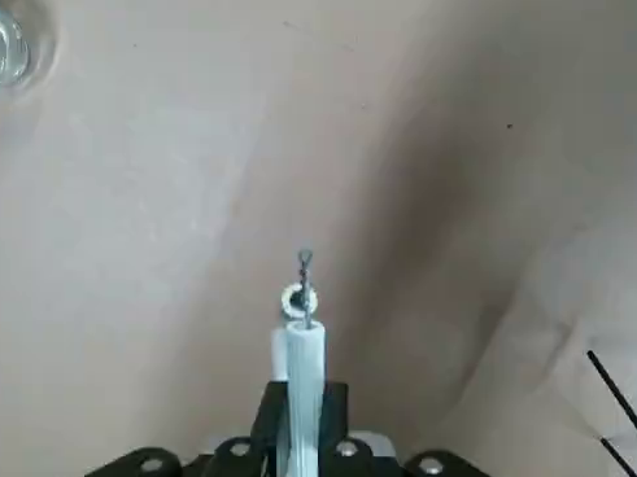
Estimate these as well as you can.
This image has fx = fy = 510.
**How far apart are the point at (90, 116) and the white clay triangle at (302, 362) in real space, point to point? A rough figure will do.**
35 cm

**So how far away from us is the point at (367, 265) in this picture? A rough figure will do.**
43 cm

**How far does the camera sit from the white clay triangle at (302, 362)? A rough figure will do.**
14 cm

